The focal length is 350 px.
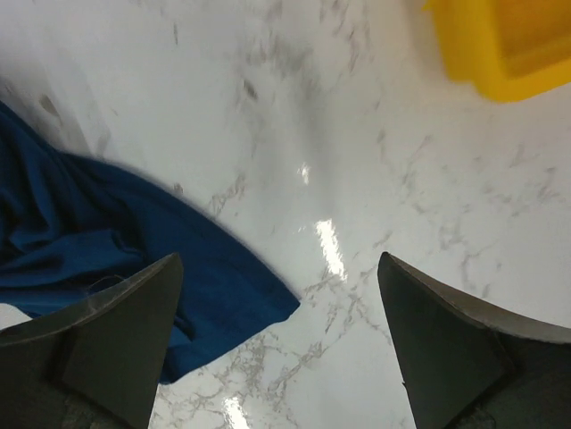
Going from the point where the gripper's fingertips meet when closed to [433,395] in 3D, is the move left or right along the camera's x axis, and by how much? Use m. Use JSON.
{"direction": "right", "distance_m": 0.044}

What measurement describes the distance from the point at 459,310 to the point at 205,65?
200mm

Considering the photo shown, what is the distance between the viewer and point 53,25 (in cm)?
20.9

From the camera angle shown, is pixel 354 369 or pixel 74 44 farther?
pixel 354 369

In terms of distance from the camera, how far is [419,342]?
10.5 centimetres

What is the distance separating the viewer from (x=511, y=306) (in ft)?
0.88

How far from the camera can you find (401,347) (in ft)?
0.40

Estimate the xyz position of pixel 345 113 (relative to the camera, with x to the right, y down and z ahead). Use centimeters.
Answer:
(4.1, -6.7, 22.9)

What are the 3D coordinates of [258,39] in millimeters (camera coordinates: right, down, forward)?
(-16, -109, 216)

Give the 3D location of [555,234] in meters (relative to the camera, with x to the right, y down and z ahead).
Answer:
(0.202, 0.014, 0.257)

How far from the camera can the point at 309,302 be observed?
0.26m

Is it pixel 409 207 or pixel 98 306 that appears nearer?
pixel 98 306

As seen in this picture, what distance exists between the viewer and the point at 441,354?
0.299ft

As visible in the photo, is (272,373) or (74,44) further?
(272,373)

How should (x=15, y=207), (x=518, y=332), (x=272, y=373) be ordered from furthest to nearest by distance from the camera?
(x=272, y=373)
(x=15, y=207)
(x=518, y=332)

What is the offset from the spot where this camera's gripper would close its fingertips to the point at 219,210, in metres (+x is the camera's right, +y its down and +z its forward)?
(-0.042, -0.024, 0.092)

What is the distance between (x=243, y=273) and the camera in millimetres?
246

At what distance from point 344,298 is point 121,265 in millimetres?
157

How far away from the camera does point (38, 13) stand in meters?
0.21

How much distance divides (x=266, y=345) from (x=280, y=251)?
77 millimetres

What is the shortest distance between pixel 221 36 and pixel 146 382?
0.20 meters

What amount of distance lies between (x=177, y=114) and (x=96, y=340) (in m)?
0.17

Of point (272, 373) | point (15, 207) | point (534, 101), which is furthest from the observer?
point (272, 373)

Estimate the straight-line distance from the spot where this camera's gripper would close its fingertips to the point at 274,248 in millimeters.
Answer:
100

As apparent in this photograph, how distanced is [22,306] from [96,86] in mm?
153

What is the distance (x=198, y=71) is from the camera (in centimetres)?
21.9

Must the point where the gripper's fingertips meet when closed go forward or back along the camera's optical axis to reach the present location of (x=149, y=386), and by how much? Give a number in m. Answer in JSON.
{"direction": "back", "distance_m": 0.036}
